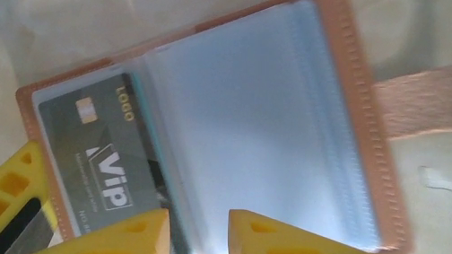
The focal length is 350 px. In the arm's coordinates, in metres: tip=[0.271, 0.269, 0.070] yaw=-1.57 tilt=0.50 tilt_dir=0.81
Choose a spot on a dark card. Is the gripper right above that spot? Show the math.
Dark card: at (103, 162)
Spot straight below the gripper: (245, 169)
Gap right in the image ≈ -0.066 m
Gap up in the image ≈ -0.004 m
Image right, in the arm's axes = (cos(yaw), sin(yaw)) = (cos(-1.57), sin(-1.57)) = (0.001, -1.000)
Image up, in the arm's axes = (-sin(yaw), cos(yaw)) = (1.000, 0.001)
Move = gap right · image right + gap up · image up = -0.066 · (0.001, -1.000) + (-0.004) · (1.000, 0.001) = (-0.004, 0.066) m
Goal = tip + move = (0.271, 0.269) + (-0.004, 0.066) = (0.267, 0.335) m
Length of the move = √((-0.004)² + 0.066²) = 0.066 m
Lined up (within 0.02 m)? 0.066 ≥ 0.02, so no
